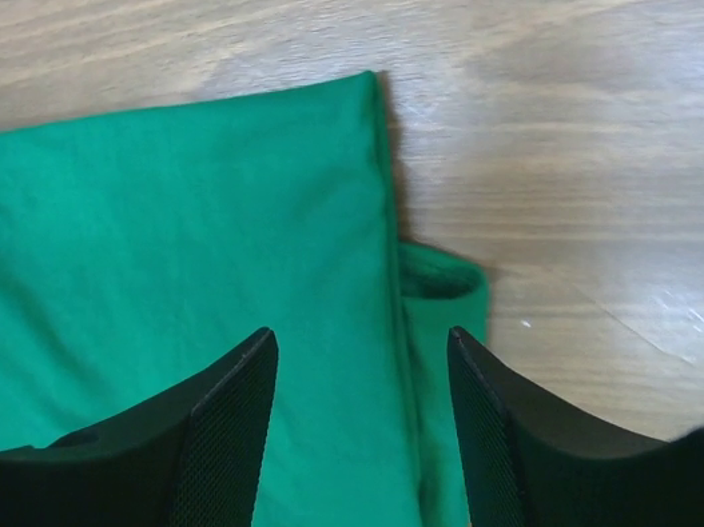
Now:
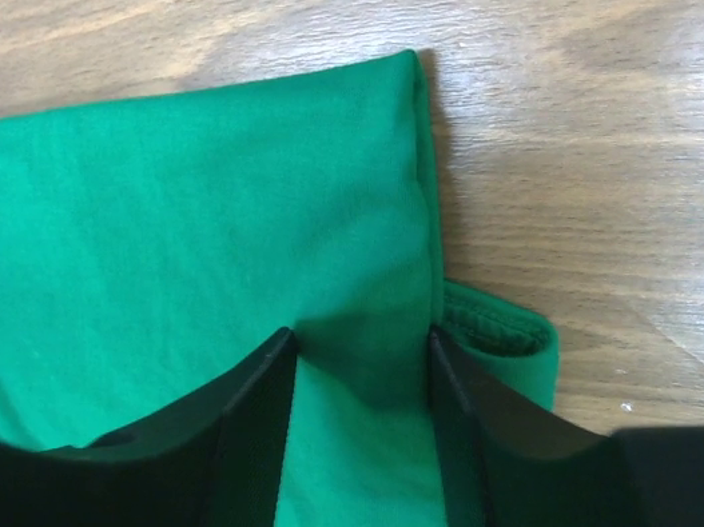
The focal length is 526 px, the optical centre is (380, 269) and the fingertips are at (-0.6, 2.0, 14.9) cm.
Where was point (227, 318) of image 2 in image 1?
[232, 277]
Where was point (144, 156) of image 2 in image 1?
[170, 150]
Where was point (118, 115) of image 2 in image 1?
[149, 118]
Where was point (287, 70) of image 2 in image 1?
[273, 84]
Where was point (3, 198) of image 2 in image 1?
[46, 187]
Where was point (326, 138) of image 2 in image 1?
[309, 133]
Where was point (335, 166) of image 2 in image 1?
[317, 154]
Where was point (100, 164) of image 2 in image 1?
[134, 157]
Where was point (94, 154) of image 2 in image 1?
[128, 148]
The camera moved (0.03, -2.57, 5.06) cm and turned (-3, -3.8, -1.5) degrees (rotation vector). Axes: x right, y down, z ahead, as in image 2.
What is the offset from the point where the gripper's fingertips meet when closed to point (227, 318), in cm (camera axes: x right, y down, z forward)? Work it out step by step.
In image 1: (232, 277)
Lens distortion: small
Without the rotation = (232, 277) rotated by (3, 3.8, 1.5) degrees = (269, 246)
Parallax in y = 246 - 318 = -72 px
Pixels from centre = 246 - 269 = -23 px
Depth = (focal length * move down - pixels from centre * move ahead) / parallax = (526 * (-2.57) - (-23) * 5.06) / (-72) = (-1351.82 - (-116.38)) / (-72) = -1235.44 / (-72) = 17.2 cm
Right of the camera = (x - centre x) * depth / focal length = (227 - 380) * 17.2 / 526 = -5.0 cm
Down from the camera = (y - centre y) * depth / focal length = (318 - 269) * 17.2 / 526 = 1.6 cm
From the fingertips = (right, down, depth) - fingertips = (-5.0, 1.6, 17.2) - (-0.6, 2.0, 14.9) = (-4.4, -0.4, 2.3) cm
Between the fingers? no
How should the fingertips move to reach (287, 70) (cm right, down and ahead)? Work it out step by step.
In image 1: (273, 84)
Lens distortion: small
Without the rotation = (273, 84) rotated by (3, 3.8, 1.5) degrees = (312, 52)
Parallax in x = 312 - 287 = 25 px
Pixels from centre = 312 - 380 = -68 px
Depth = (focal length * move right - pixels from centre * move ahead) / parallax = (526 * 0.03 - (-68) * 5.06) / 25 = (15.78 - (-344.08)) / 25 = 359.86 / 25 = 14.4 cm
Right of the camera = (x - centre x) * depth / focal length = (287 - 380) * 14.4 / 526 = -2.5 cm
Down from the camera = (y - centre y) * depth / focal length = (70 - 269) * 14.4 / 526 = -5.4 cm
From the fingertips = (right, down, depth) - fingertips = (-2.5, -5.4, 14.4) - (-0.6, 2.0, 14.9) = (-1.9, -7.4, -0.5) cm
Between the fingers? no
